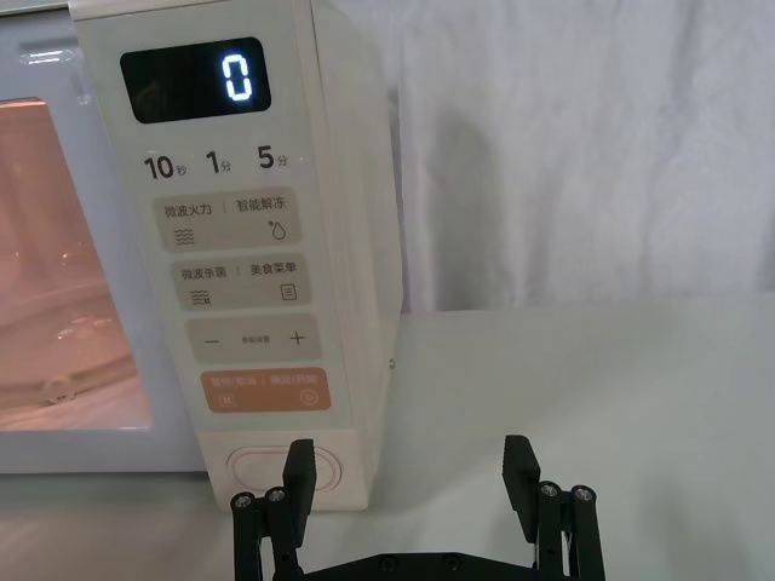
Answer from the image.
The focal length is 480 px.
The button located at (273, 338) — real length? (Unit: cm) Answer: roughly 5.7 centimeters
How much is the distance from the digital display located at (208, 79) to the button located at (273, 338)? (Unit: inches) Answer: roughly 4.1 inches
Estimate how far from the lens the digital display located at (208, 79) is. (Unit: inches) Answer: roughly 6.6 inches
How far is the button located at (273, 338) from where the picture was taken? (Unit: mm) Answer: roughly 207 millimeters
